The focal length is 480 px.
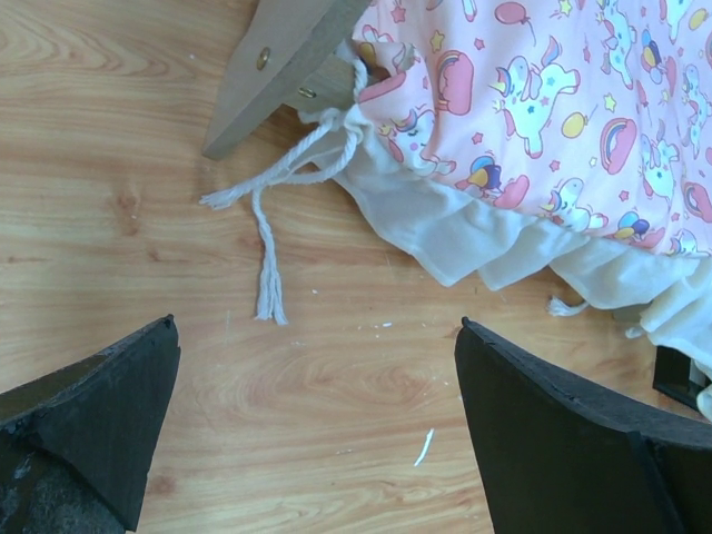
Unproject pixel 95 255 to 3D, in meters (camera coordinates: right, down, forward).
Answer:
(-0.155, -0.007, 0.274)

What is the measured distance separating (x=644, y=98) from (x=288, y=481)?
350mm

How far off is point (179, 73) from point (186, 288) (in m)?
0.144

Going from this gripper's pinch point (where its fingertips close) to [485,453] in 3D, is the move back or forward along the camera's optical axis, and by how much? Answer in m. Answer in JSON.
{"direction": "back", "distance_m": 0.025}

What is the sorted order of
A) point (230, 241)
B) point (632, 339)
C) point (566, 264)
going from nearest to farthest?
point (230, 241)
point (566, 264)
point (632, 339)

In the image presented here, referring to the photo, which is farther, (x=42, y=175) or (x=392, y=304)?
(x=392, y=304)

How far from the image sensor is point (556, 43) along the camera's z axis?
0.874 feet

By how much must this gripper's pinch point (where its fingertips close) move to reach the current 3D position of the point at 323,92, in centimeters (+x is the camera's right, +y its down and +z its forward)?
(-0.5, -10.8, 9.8)

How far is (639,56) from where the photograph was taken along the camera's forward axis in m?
0.330

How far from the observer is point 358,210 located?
38.3 cm

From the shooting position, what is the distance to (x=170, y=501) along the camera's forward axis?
0.930 ft

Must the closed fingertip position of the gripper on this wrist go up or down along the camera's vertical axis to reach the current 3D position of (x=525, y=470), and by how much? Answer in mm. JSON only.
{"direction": "down", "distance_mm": 23}

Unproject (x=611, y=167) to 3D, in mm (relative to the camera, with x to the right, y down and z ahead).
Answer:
(156, -61, 306)

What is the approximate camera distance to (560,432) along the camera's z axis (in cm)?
8.8

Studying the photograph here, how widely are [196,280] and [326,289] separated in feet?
0.320

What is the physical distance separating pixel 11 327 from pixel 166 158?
0.442ft

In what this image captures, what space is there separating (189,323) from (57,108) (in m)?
0.151

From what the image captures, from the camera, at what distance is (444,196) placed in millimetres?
289

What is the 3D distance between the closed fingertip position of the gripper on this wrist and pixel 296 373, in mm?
201

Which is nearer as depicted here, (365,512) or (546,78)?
(546,78)

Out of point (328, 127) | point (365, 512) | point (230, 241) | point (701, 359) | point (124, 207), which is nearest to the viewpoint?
point (328, 127)

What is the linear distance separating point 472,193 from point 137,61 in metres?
0.227

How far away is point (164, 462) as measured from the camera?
0.284 m

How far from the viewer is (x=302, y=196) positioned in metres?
0.356

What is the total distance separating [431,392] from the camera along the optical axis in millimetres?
405

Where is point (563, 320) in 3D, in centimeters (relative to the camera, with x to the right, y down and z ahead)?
(21.3, 5.6, 51.2)

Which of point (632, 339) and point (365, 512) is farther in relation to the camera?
point (632, 339)
